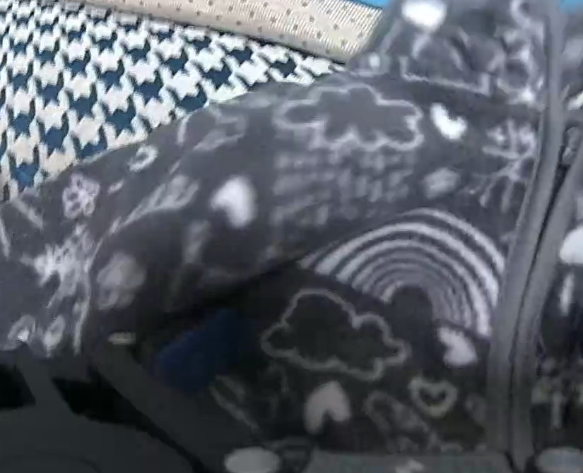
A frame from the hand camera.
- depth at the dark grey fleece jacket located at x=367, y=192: 12.6 cm
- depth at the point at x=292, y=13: 25.3 cm
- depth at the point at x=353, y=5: 24.9 cm
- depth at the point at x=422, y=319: 12.1 cm
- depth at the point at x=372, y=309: 12.4 cm
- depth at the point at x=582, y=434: 6.1 cm
